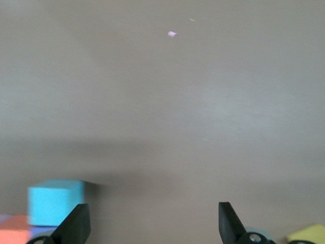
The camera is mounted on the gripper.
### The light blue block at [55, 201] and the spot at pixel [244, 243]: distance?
Just about 0.322 m.

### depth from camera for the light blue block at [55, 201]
Depth: 0.340 m.

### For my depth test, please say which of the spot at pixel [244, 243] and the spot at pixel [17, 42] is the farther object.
The spot at pixel [17, 42] lies farther out.

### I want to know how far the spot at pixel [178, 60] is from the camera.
About 0.404 m from the camera.

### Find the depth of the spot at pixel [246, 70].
Roughly 0.402 m.

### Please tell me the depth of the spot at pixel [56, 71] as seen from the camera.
Roughly 0.407 m.

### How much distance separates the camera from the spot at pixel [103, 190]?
Depth: 0.401 m.

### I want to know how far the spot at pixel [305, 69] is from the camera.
Estimated at 0.400 m.

